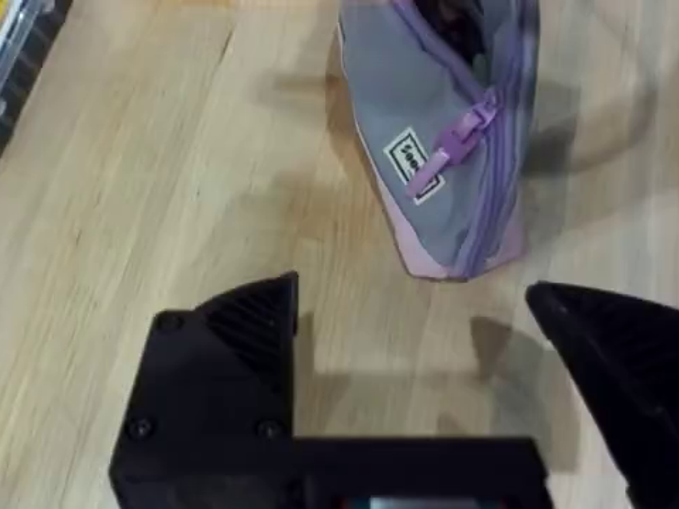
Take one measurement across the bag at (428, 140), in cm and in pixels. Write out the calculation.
Real span ≈ 9.4 cm
Endpoints: (361, 140), (526, 140)
Span in the image = 526 − 361 = 165 px
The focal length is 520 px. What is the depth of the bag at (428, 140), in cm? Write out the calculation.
Depth = focal length × real span ÷ span in the image = 520 × 9.4 ÷ 165 = 29.6 cm
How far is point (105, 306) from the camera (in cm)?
33.6
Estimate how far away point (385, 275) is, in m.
0.322
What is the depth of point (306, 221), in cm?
33.9
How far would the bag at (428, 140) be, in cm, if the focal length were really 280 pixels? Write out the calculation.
Depth = focal length × real span ÷ span in the image = 280 × 9.4 ÷ 165 = 16.0 cm
